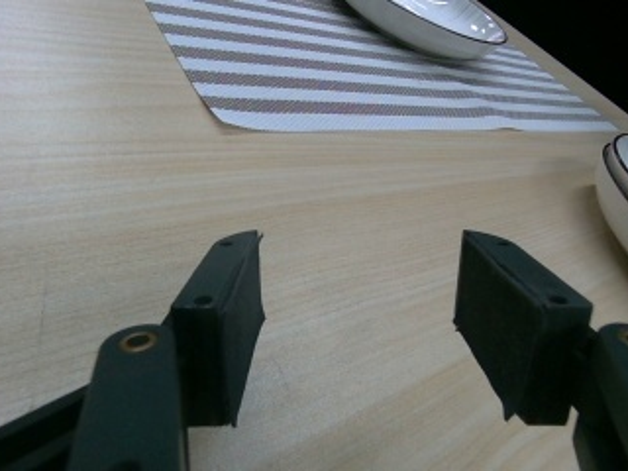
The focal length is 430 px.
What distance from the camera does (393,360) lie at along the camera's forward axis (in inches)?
5.59

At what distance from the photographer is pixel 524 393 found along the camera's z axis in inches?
2.78

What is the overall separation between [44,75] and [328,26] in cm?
20.9

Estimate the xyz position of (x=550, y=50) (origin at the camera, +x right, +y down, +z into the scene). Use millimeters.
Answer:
(344, -270, 603)

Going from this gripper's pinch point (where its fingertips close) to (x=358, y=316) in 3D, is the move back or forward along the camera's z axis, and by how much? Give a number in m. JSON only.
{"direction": "forward", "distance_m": 0.036}

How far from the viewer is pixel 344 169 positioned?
204mm

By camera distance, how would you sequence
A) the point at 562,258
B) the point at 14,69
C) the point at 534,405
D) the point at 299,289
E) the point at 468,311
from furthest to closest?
the point at 562,258 → the point at 14,69 → the point at 299,289 → the point at 468,311 → the point at 534,405

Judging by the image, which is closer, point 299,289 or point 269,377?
point 269,377

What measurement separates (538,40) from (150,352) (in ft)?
2.360

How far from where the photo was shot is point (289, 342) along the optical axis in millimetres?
133

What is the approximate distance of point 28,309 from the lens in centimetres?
11.2

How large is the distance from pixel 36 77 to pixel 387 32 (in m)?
0.254

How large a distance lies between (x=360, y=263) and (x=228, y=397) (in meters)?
0.099

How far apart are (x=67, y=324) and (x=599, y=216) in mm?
306

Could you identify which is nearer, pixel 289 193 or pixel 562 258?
pixel 289 193

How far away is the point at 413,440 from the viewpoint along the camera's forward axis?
0.126 m

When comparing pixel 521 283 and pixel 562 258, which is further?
pixel 562 258

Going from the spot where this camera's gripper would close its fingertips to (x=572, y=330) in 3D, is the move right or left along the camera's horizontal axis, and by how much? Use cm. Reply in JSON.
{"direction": "right", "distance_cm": 2.8}

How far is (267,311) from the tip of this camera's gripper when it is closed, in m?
0.041

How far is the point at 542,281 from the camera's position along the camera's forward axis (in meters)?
0.073

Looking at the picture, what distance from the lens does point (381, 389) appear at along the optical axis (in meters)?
0.133

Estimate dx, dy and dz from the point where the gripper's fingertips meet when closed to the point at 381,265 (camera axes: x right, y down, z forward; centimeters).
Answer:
(1.4, 0.5, 5.7)

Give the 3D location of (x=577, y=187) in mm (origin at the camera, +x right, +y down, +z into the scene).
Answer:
(188, -34, 295)

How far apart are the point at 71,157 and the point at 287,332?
9.6 cm

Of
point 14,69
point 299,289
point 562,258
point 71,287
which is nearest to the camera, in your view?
point 71,287

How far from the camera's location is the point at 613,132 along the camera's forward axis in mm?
422

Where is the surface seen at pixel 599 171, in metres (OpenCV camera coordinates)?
(0.176, -0.039, 0.255)
